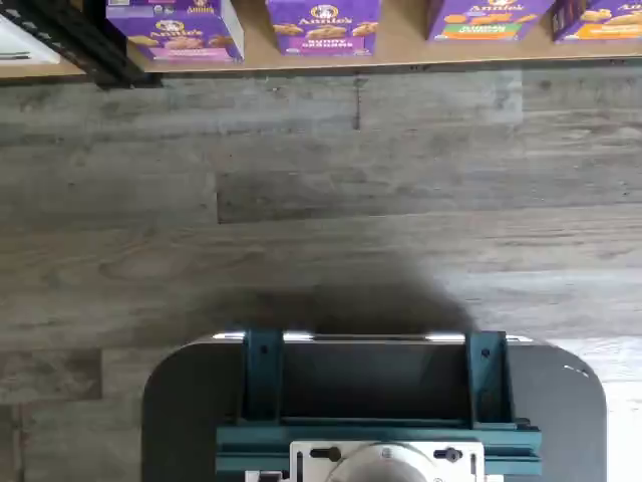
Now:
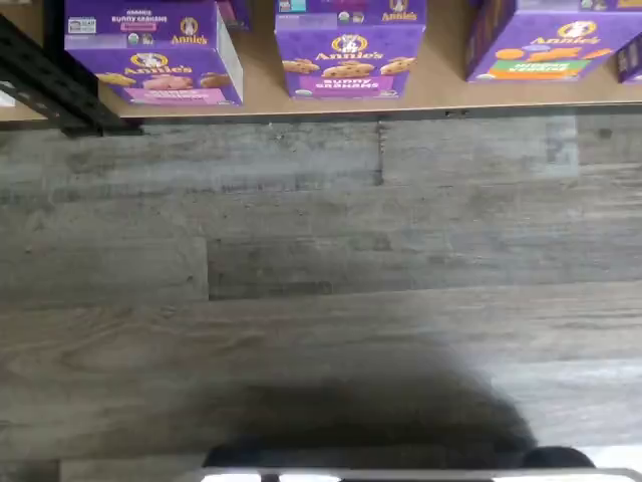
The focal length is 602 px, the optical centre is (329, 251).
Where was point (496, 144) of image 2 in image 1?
[454, 94]
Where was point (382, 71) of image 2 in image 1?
[354, 33]
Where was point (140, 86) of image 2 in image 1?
[162, 46]
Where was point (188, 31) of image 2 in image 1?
[199, 3]
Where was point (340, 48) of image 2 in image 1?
[317, 15]
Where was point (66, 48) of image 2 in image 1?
[107, 17]
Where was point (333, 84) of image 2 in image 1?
[316, 44]
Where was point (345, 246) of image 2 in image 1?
[329, 179]
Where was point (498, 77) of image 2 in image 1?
[451, 38]
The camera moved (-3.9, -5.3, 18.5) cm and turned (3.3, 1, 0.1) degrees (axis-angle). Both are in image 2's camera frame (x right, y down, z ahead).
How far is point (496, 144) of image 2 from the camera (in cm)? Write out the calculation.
In image 1: (454, 94)
Lens distortion: small
Without the rotation = (454, 94) rotated by (-3.3, -1, -0.1) degrees = (441, 131)
Shift in x = 441 - 496 = -55 px
Pixels from centre = 441 - 329 = 112 px
Depth = (focal length · move right - pixels from centre · move ahead) / shift = (602 · (-3.9) - 112 · 18.5) / (-55) = (-2347.8 - 2072) / (-55) = -4419.8 / (-55) = 80.4 cm
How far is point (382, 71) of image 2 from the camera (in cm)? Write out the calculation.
In image 1: (354, 33)
Lens distortion: small
Without the rotation = (354, 33) rotated by (-3.3, -1, -0.1) degrees = (343, 72)
Shift in x = 343 - 382 = -39 px
Pixels from centre = 343 - 329 = 14 px
Depth = (focal length · move right - pixels from centre · move ahead) / shift = (602 · (-3.9) - 14 · 18.5) / (-39) = (-2347.8 - 259) / (-39) = -2606.8 / (-39) = 66.8 cm
